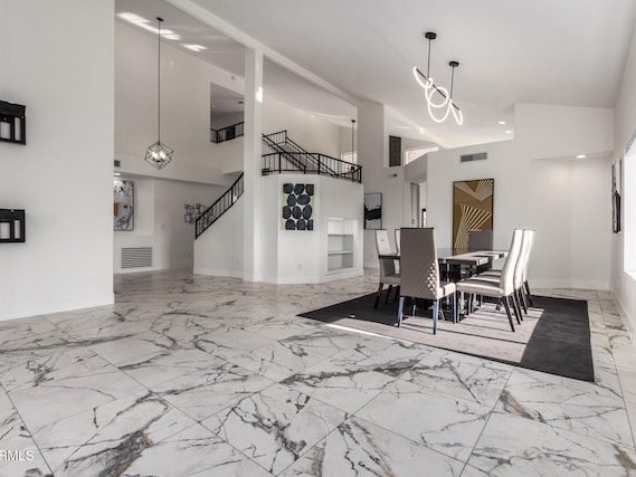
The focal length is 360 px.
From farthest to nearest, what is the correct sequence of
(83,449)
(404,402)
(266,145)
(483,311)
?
(266,145), (483,311), (404,402), (83,449)

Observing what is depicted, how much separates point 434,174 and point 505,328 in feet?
15.2

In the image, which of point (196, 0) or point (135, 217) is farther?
point (135, 217)

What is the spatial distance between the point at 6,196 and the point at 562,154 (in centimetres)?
819

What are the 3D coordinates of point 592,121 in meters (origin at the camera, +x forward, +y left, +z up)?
(6.07, -4.60, 1.96)

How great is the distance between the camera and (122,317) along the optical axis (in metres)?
4.11

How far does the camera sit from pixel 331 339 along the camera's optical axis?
11.1 feet

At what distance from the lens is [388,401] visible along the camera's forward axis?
2.14 meters

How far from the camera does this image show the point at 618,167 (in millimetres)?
5075

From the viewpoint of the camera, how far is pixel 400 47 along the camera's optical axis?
5700mm

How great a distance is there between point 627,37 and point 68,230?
22.4 ft

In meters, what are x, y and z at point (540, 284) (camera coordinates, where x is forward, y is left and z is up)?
(6.77, -4.15, -0.86)

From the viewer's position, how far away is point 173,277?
7.80 metres

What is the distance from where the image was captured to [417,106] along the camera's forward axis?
901cm

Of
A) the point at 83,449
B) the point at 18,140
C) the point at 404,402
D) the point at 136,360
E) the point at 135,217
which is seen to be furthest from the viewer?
the point at 135,217

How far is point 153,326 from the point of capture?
3.74 m

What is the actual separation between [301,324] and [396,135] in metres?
10.2

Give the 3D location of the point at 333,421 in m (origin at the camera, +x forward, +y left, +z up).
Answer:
(1.91, -0.08, -0.98)

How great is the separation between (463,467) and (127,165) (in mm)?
8629

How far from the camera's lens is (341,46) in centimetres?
641

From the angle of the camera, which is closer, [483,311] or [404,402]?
[404,402]

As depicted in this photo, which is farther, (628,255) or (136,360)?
(628,255)

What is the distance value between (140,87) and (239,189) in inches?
136
